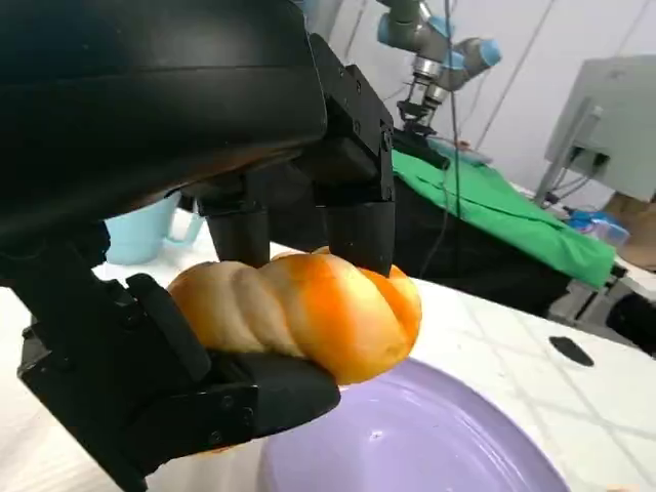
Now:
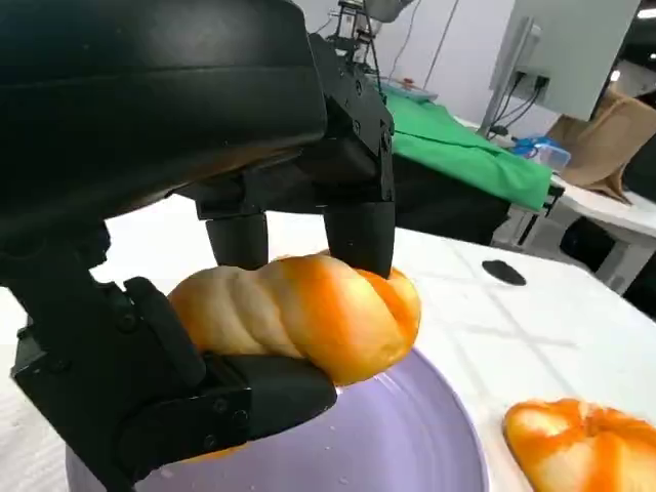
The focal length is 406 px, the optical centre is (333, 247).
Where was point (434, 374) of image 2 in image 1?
[535, 452]
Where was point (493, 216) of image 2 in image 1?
[551, 290]
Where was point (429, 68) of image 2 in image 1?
[483, 131]
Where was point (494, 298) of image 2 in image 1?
[567, 377]
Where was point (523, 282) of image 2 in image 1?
[590, 363]
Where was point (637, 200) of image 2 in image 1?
out of view
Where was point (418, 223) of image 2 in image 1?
[478, 289]
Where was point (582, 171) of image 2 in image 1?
[642, 251]
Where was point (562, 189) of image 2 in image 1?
[624, 270]
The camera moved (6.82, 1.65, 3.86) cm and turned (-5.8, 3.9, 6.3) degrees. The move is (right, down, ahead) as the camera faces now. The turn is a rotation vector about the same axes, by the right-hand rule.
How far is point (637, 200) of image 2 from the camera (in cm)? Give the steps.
Match in image 1: out of view, so can't triangulate
Depth ≈ 105.8 cm
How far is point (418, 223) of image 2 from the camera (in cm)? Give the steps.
Match in image 1: (478, 289)
Lens distortion: small
With the camera's turn undone = (478, 289) rotated by (5.8, -3.9, -6.3) degrees = (449, 233)
Shift in x = 449 - 418 = 31 px
Pixels from centre = 449 - 333 = 116 px
Depth = (focal length × move right - pixels from centre × move ahead) / shift = (406 × 6.82 - 116 × 3.86) / 31 = (2768.92 - 447.76) / 31 = 2321.16 / 31 = 74.9 cm
